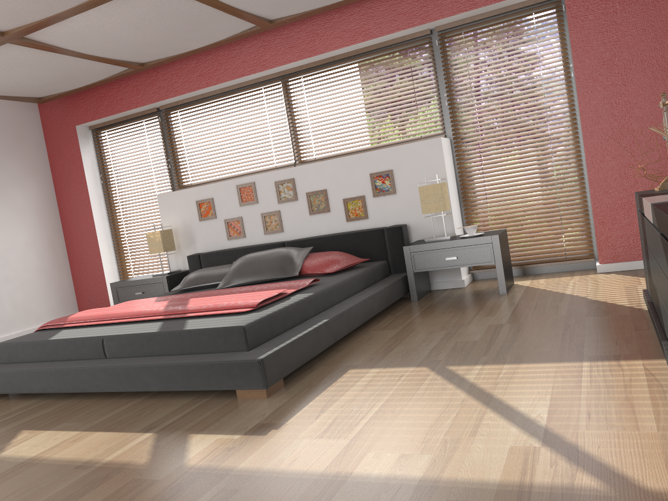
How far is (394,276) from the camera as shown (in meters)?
4.48

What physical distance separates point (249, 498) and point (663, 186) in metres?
2.58

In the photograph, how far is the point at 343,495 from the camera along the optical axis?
5.28ft

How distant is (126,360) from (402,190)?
2.60 metres

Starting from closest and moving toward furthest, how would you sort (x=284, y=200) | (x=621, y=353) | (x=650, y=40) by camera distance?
(x=621, y=353), (x=650, y=40), (x=284, y=200)

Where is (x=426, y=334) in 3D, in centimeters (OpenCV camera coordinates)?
(52, 48, 328)

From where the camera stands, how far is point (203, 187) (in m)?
5.51

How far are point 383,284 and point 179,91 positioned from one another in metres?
2.93

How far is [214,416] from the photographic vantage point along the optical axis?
2458mm

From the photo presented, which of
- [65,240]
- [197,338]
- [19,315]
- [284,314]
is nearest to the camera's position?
[197,338]

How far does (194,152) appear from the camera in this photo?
19.4 ft

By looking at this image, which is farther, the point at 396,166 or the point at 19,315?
the point at 19,315

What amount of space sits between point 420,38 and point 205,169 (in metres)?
2.48

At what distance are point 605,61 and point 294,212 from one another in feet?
8.84

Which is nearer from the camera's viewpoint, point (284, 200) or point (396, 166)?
point (396, 166)

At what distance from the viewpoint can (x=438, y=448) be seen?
1.80 m

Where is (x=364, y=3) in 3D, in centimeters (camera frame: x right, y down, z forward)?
(25, -202, 473)

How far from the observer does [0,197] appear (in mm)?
5873

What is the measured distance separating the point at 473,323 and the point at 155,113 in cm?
419

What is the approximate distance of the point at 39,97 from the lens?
5.95m

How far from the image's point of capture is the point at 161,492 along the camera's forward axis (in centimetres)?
181

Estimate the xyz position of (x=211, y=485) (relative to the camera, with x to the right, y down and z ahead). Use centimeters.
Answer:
(-38, 73, 181)
